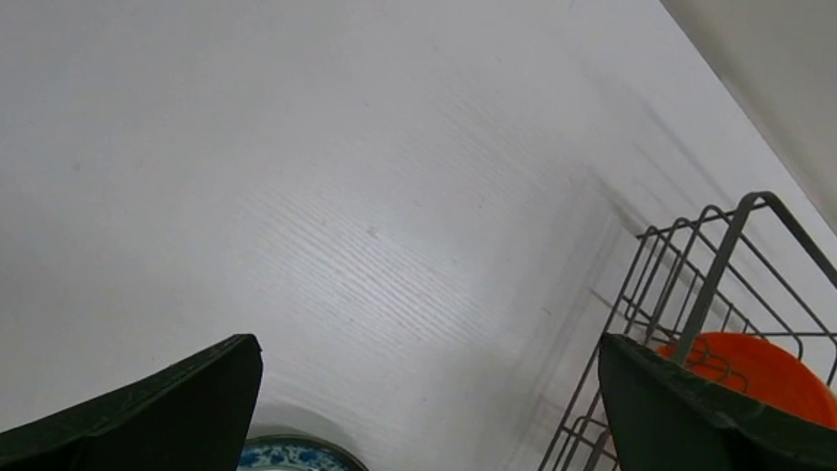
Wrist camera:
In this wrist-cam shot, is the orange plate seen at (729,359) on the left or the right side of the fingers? Right
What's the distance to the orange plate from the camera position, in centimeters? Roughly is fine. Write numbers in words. Forty-three centimetres
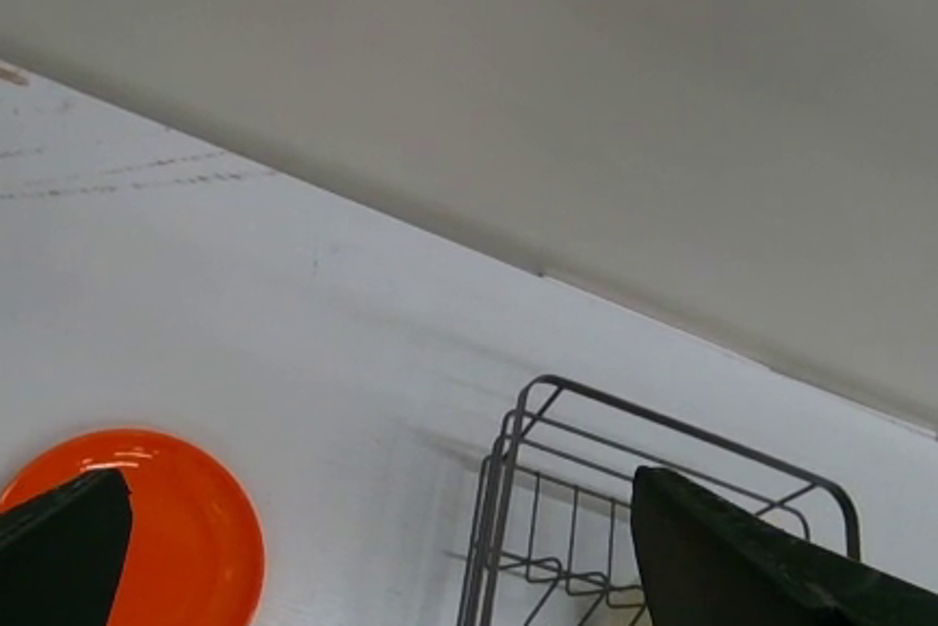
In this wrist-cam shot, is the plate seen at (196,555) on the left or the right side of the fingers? Left
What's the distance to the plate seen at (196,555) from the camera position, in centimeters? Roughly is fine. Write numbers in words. Forty-nine centimetres
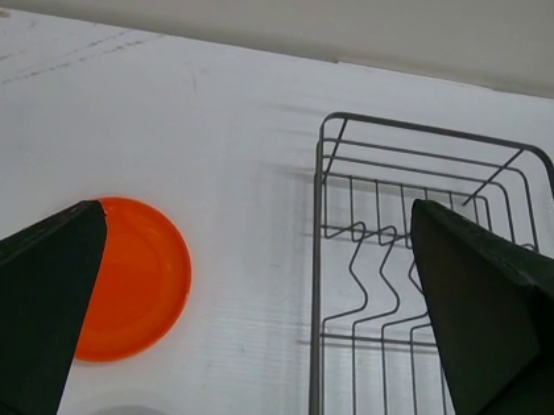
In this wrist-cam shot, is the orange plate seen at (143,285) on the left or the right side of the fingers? Left
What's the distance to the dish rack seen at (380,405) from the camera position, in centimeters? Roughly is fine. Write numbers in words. Forty-nine centimetres
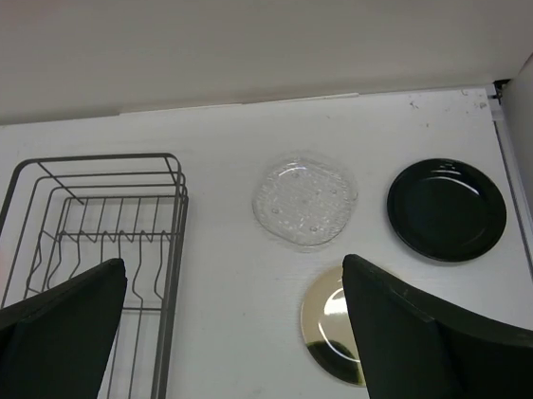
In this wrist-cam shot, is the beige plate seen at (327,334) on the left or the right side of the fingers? Right
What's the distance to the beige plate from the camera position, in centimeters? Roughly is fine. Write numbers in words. Forty-eight centimetres
